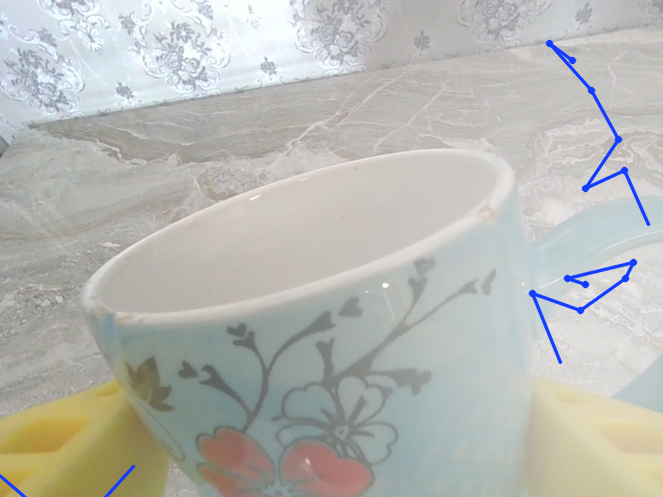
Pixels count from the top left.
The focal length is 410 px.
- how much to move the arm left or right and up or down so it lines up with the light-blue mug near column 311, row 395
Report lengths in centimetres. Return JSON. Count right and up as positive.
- {"right_cm": -0.5, "up_cm": 2.7}
